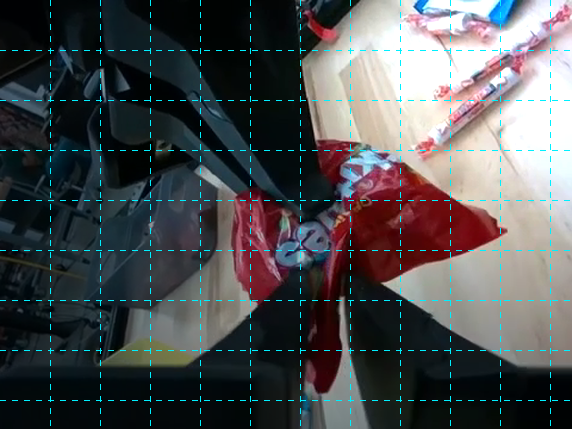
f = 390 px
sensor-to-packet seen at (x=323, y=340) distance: 9.6cm
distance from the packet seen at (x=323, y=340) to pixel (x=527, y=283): 15.4cm
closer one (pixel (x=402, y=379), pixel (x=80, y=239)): pixel (x=402, y=379)
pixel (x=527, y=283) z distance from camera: 19.6cm
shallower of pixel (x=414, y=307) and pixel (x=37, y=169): pixel (x=414, y=307)
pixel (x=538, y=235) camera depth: 20.1cm
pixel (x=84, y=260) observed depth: 411.8cm
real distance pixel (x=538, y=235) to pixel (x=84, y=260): 455.9cm
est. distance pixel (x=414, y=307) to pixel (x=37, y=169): 478.8cm
